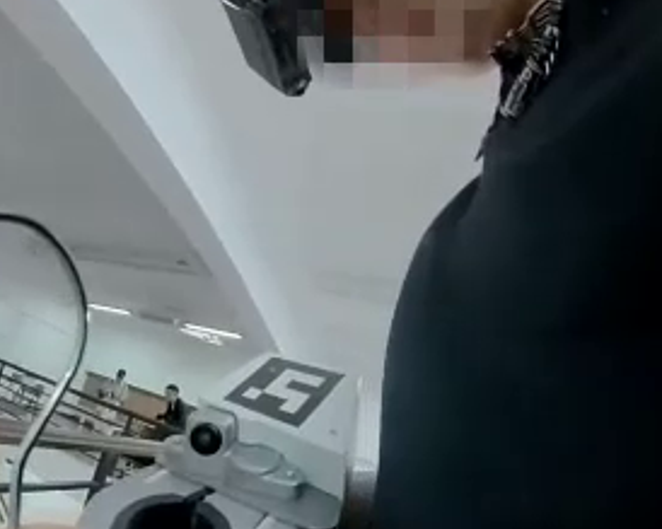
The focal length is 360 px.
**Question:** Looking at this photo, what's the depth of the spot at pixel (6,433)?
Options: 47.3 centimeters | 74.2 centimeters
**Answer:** 74.2 centimeters

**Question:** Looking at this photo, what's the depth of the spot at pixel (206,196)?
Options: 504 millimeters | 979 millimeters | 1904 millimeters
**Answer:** 1904 millimeters

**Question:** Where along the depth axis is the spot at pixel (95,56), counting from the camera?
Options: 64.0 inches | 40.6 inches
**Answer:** 40.6 inches

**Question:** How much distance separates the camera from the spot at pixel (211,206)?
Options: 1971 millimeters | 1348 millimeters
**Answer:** 1971 millimeters

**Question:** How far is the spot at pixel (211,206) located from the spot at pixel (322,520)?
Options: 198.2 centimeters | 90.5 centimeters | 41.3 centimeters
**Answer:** 198.2 centimeters

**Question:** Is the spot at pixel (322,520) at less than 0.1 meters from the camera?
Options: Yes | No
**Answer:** No

